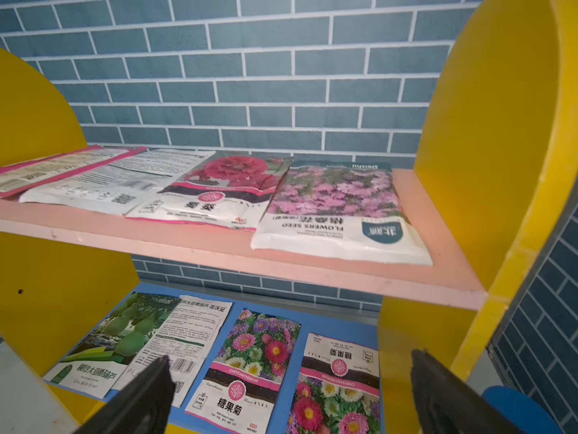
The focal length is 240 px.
<question>Is the purple-flower bag at pixel (340, 203) within a radius of 10 inches around the gripper fingertips? Write 1 for yes and 0 for no.</question>
<answer>1</answer>
<question>Is the chrysanthemum bag at pixel (338, 387) right of the gripper or left of it?</question>
<answer>Right.</answer>
<question>Does the blue-capped cylinder at pixel (521, 409) lie closer than 22 inches to the tips of the claw? Write 1 for yes and 0 for no.</question>
<answer>1</answer>
<question>Ignoring left-right and up-down, how far ahead of the fingers along the gripper's axis is the chrysanthemum bag at pixel (338, 387)? A rough figure will do.</question>
<answer>6 inches.</answer>
<question>In the camera's picture, would you move the gripper up or down to point at the chrysanthemum bag at pixel (338, 387)?</question>
<answer>Down.</answer>
